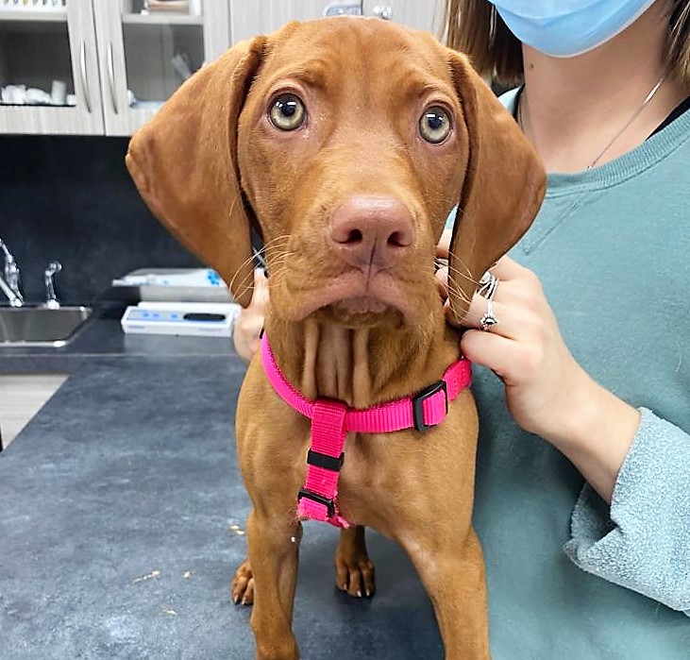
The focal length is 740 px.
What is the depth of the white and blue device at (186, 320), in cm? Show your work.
Opposite edges: (121, 318), (234, 320)
Actual size ≈ 37.2 cm
Apparent size = √((234 − 121)² + (320 − 318)²) = 113 px
Depth = focal length × actual size / apparent size = 740 × 37.2 / 113 = 243.6 cm
